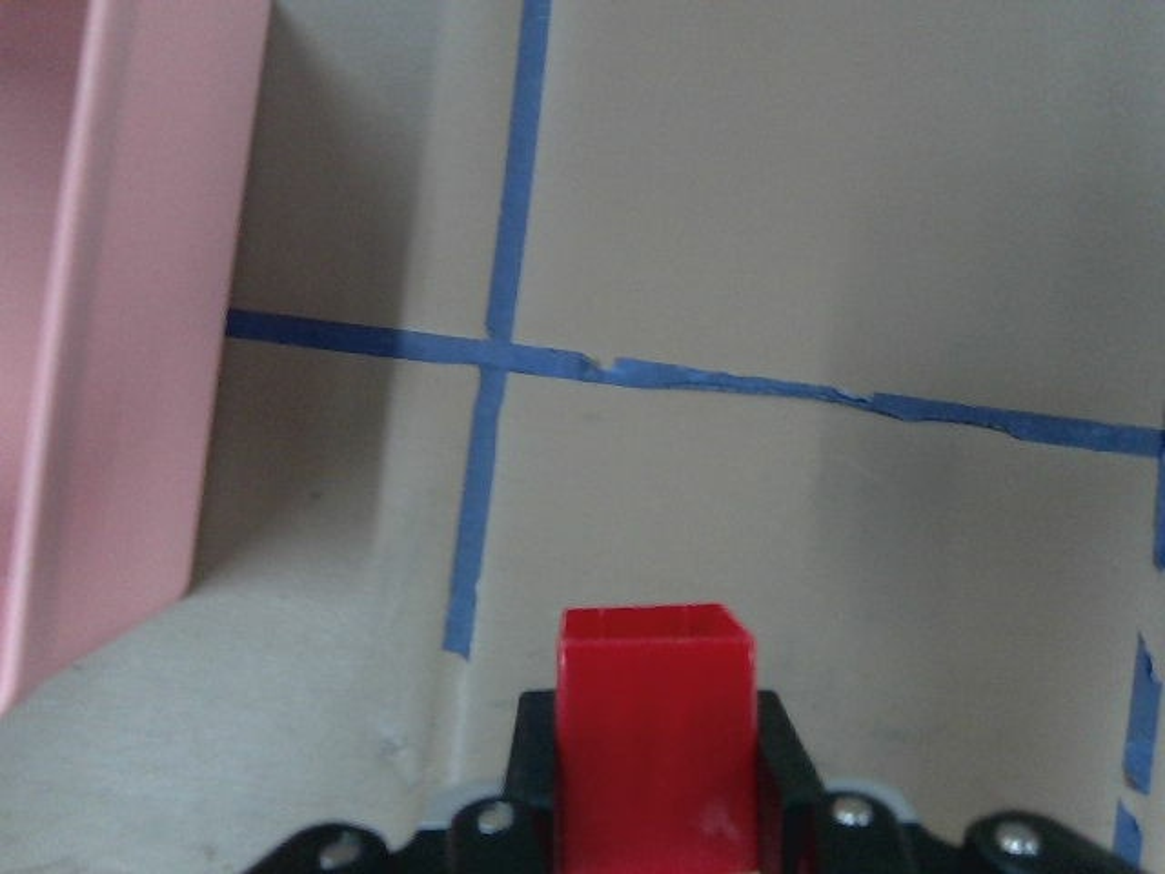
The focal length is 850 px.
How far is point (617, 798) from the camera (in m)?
0.12
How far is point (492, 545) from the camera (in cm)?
29.4
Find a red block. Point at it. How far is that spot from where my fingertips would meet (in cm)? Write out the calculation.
Where the fingertips would meet: at (648, 741), depth ~ 16.0 cm
Red block: at (658, 681), depth ~ 13.6 cm
Ahead = object depth - fingertip depth = 13.6 - 16.0 = -2.4 cm
Right of the fingertips ~ 0.0 cm
Down from the fingertips ~ -1.8 cm
Distance = sqrt(ahead**2 + right**2 + down**2) = sqrt((-2.4)**2 + 0.0**2 + (-1.8)**2) = 3.0 cm
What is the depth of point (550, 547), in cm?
29.4
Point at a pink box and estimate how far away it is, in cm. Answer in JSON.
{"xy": [128, 95], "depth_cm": 20.6}
